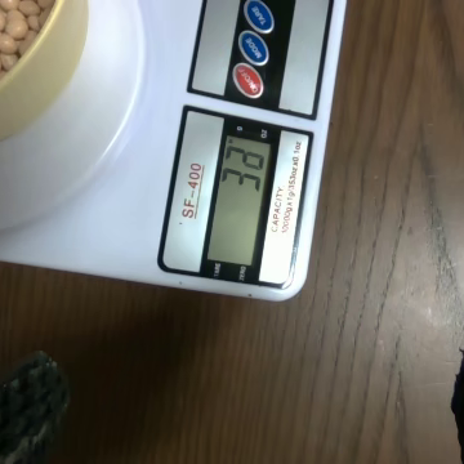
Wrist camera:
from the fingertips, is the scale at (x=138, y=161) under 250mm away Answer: Yes
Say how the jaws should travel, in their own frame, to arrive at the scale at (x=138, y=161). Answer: Left: 49mm / up: 24mm / forward: 92mm
